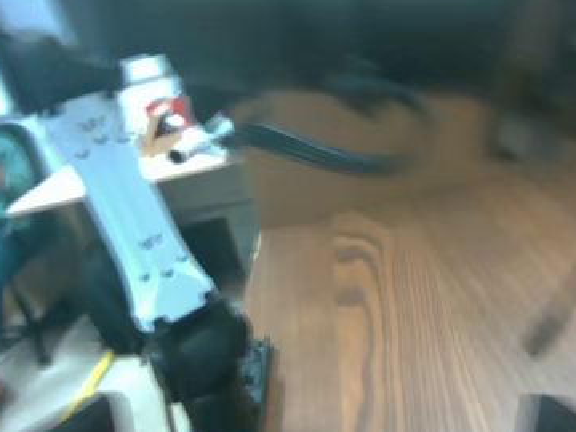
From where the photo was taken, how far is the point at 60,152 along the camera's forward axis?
404 millimetres

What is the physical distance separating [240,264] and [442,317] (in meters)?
1.823

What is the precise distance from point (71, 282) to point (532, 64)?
257.5cm

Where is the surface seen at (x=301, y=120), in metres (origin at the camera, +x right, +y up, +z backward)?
(0.027, 0.169, -0.934)

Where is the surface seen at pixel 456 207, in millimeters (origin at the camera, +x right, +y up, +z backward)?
(296, 15, -885)

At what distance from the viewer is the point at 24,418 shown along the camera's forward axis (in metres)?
1.995

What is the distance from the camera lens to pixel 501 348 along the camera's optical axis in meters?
0.541

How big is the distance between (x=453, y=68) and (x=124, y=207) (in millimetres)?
340

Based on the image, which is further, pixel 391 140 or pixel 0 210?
pixel 0 210

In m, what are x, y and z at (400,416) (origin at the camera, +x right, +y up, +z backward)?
(0.111, -0.196, -0.492)

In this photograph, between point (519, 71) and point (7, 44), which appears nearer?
point (519, 71)

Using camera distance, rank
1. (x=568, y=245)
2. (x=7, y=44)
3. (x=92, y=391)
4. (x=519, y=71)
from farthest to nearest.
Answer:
(x=92, y=391), (x=568, y=245), (x=7, y=44), (x=519, y=71)

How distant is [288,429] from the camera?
52.0cm

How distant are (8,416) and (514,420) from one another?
2101mm

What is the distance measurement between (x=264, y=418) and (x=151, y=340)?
17.7cm

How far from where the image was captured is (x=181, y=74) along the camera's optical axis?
16.8 centimetres

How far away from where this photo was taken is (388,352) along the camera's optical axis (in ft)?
1.920

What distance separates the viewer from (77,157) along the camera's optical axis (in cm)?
41.1

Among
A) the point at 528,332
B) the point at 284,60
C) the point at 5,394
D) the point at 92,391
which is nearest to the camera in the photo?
the point at 284,60

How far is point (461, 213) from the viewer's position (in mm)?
861

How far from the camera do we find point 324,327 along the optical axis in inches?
26.29

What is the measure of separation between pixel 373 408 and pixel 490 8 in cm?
46.3
